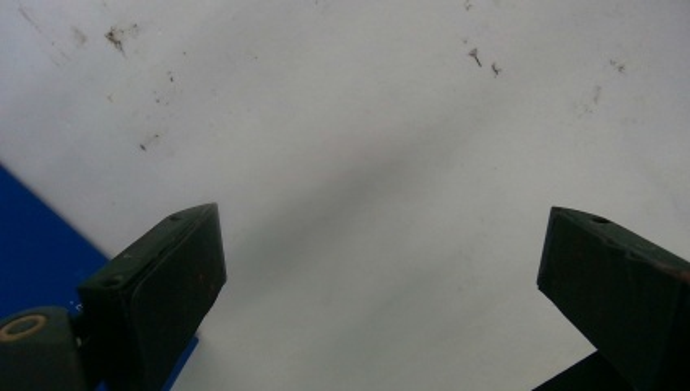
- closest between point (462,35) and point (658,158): point (462,35)
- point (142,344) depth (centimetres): 6.2
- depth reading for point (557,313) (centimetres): 21.9
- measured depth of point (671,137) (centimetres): 19.5
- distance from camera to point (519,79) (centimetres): 17.8
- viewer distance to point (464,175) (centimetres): 19.0
